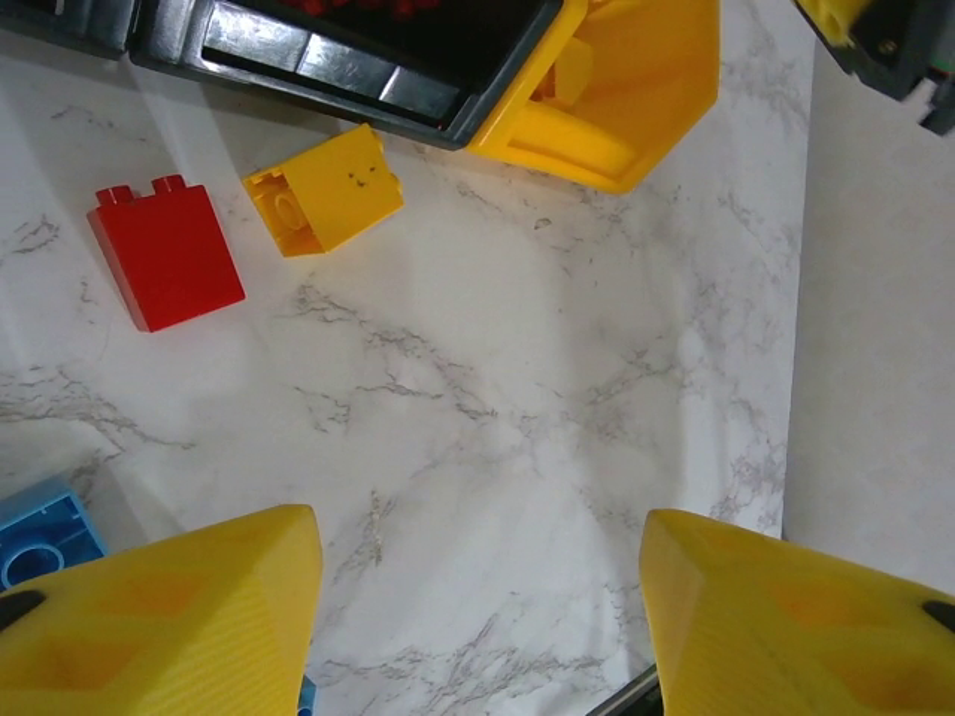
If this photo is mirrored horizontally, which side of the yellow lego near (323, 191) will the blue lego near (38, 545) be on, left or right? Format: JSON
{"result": "right"}

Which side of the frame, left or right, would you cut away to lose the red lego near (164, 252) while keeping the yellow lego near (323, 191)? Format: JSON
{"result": "left"}

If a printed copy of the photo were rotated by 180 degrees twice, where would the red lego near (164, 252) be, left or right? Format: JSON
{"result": "left"}

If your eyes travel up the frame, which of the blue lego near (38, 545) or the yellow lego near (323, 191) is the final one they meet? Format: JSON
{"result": "the yellow lego"}

